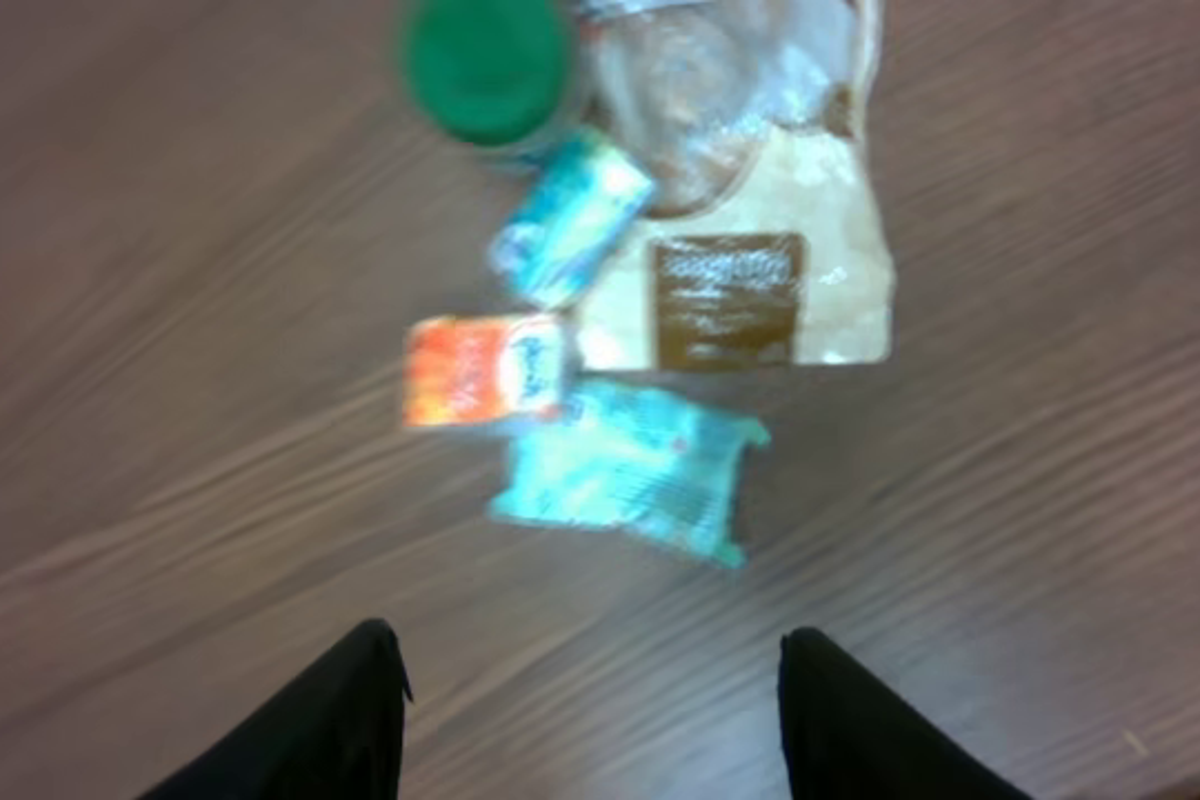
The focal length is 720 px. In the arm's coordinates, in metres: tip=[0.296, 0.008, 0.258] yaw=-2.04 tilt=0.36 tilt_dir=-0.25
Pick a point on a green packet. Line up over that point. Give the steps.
Green packet: at (627, 467)
Where the gripper would land: (654, 430)
Offset right in the picture ~ -0.012 m
Offset up in the picture ~ -0.018 m
Picture right, in the arm's axes = (cos(yaw), sin(yaw)) = (cos(-2.04), sin(-2.04)) = (-0.452, -0.892)
Picture up, in the arm's axes = (-sin(yaw), cos(yaw)) = (0.892, -0.452)
Move = offset right * picture right + offset up * picture up = -0.012 * (-0.452, -0.892) + (-0.018) * (0.892, -0.452) = (-0.011, 0.019) m
New position = tip + move = (0.296, 0.008) + (-0.011, 0.019) = (0.285, 0.027) m
Distance to move = sqrt((-0.011)**2 + 0.019**2) = 0.022 m
Lined up already (within 0.02 m)? 0.022 >= 0.02, so no
